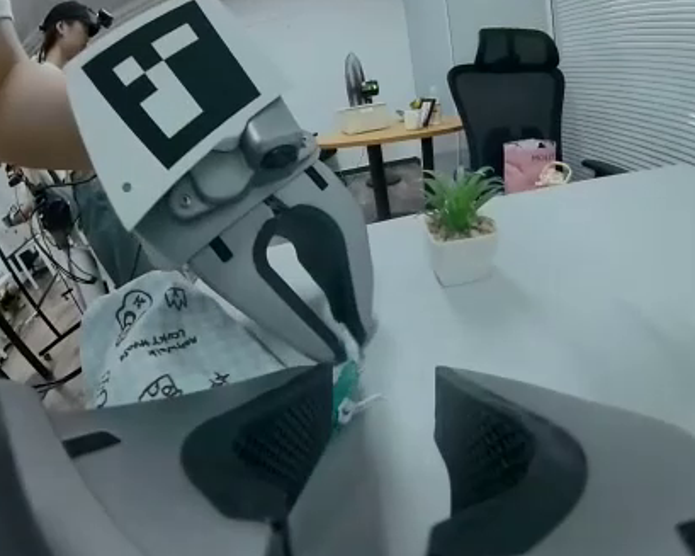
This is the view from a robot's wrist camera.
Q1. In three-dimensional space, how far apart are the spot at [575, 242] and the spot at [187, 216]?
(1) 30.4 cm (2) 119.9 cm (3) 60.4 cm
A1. 1

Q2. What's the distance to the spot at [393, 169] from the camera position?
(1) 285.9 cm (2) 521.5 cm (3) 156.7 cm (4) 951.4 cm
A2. 1

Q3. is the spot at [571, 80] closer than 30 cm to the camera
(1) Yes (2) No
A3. 2

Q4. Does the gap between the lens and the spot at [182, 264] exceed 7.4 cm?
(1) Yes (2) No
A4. 1

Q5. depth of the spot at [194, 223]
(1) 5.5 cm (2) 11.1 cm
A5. 2

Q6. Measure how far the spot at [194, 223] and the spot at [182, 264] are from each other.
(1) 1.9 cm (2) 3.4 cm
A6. 1

